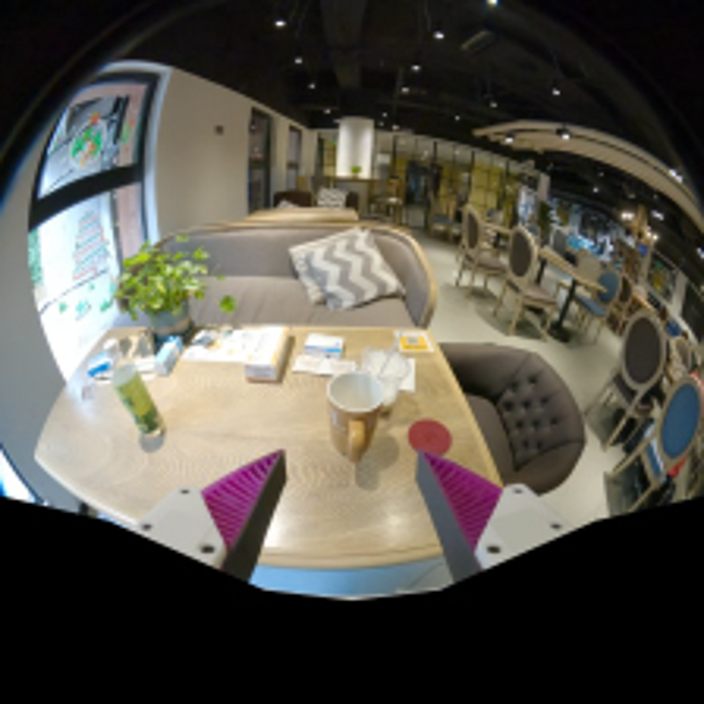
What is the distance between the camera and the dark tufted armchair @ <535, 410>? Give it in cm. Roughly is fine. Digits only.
75
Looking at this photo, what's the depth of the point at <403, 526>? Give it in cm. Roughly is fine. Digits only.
36
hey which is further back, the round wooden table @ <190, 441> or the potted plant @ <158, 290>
potted plant
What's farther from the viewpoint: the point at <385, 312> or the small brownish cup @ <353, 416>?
point at <385, 312>
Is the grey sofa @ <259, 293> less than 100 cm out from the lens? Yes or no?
No
